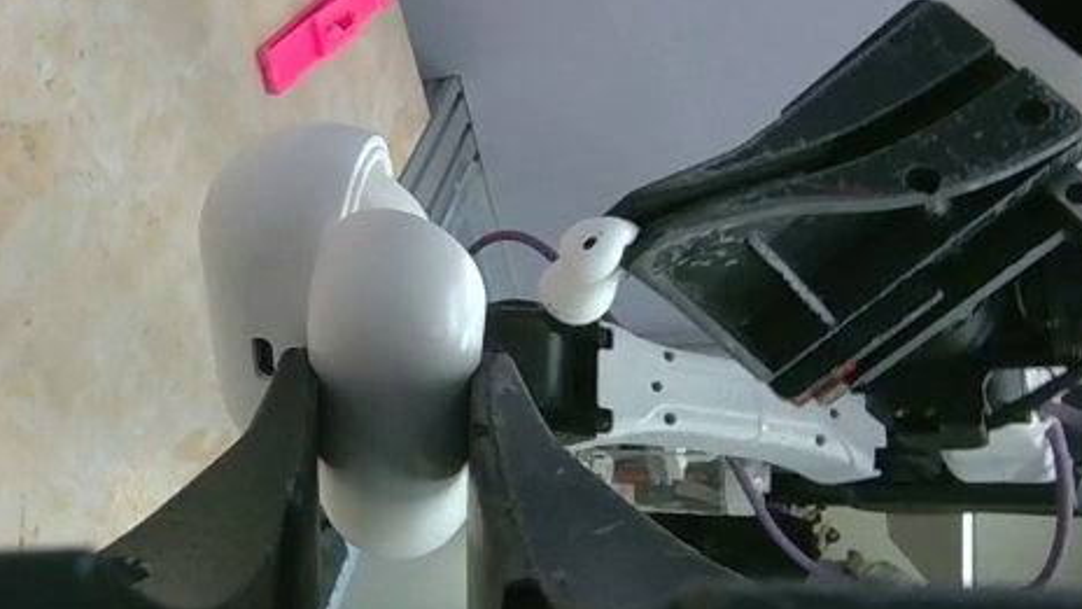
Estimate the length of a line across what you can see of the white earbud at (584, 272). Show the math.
Actual size ≈ 2.5 cm
Opposite edges: (561, 321), (612, 218)
Apparent size = √((612 - 561)² + (321 - 218)²) = 115 px
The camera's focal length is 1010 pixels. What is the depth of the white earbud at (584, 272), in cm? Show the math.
Distance = focal length × actual size / apparent size = 1010 × 2.5 / 115 = 22.0 cm
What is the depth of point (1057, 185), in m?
0.255
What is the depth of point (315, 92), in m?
0.605
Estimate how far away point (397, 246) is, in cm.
12.7
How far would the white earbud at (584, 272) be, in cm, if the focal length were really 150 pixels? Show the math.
Distance = focal length × actual size / apparent size = 150 × 2.5 / 115 = 3.3 cm
